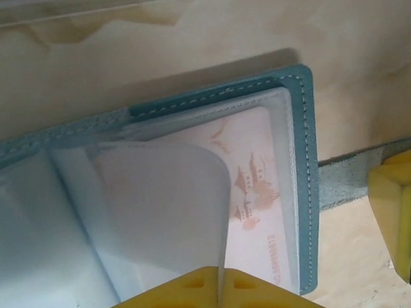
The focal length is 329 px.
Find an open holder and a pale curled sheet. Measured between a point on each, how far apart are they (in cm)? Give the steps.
Open holder: at (309, 170), depth ≈ 12.5 cm
Pale curled sheet: at (164, 204), depth ≈ 11.1 cm
Gap across the image ≈ 5.4 cm
Depth gap = 12.5 − 11.1 = 1.4 cm
Distance = √(gap across the image² + depth gap²) = √(5.4² + 1.4²) = 5.6 cm
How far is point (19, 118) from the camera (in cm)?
9.1
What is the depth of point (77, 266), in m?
0.111
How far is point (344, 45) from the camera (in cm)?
11.0
